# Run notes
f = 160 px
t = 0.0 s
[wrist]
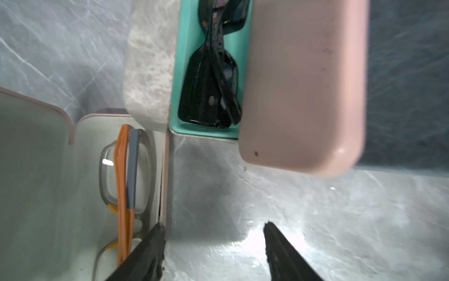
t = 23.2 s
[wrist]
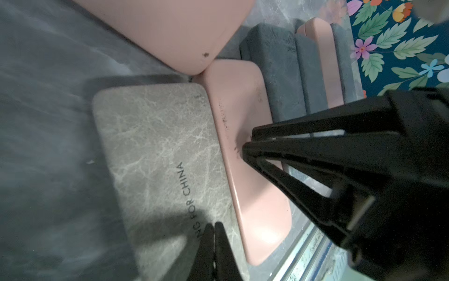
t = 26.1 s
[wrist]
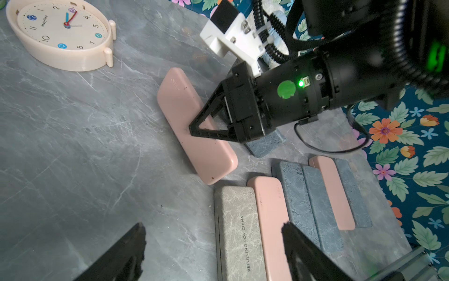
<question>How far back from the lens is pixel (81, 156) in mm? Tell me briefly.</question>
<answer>Roughly 220 millimeters.</answer>
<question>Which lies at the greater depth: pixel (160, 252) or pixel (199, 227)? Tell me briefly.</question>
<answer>Probably pixel (199, 227).</answer>
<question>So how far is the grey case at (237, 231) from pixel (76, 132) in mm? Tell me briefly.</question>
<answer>That's roughly 274 millimeters.</answer>
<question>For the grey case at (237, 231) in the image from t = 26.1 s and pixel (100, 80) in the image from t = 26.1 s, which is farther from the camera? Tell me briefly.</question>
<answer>Pixel (100, 80) in the image from t = 26.1 s is farther.</answer>
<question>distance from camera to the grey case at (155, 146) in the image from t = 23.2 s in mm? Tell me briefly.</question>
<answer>86 millimeters from the camera.</answer>
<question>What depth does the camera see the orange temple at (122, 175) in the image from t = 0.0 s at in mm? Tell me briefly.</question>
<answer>Looks like 113 millimeters.</answer>
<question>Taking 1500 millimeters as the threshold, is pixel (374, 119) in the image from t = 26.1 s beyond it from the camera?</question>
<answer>No.</answer>
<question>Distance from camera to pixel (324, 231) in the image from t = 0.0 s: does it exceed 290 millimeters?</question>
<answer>No.</answer>
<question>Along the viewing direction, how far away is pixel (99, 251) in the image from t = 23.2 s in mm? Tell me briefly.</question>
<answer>95 millimeters or so.</answer>
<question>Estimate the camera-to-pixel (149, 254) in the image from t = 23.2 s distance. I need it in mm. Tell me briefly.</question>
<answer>Maybe 80 millimeters.</answer>
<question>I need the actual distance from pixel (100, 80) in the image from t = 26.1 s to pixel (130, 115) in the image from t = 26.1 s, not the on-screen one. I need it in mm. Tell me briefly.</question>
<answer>It's about 80 millimeters.</answer>
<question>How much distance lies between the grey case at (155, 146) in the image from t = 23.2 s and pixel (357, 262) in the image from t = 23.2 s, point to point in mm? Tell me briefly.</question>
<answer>Looks like 117 millimeters.</answer>
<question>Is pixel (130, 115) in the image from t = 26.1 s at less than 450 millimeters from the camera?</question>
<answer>Yes.</answer>
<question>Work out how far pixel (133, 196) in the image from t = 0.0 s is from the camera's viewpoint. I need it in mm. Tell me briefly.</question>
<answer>It's about 115 millimeters away.</answer>
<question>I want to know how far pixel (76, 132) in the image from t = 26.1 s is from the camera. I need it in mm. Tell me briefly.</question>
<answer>Approximately 227 millimeters.</answer>
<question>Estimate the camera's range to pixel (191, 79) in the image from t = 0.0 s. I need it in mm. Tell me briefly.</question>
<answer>Roughly 127 millimeters from the viewpoint.</answer>
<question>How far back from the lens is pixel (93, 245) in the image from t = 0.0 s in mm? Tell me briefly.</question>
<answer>Its depth is about 126 millimeters.</answer>
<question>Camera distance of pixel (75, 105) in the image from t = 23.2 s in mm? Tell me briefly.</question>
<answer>It's about 93 millimeters away.</answer>
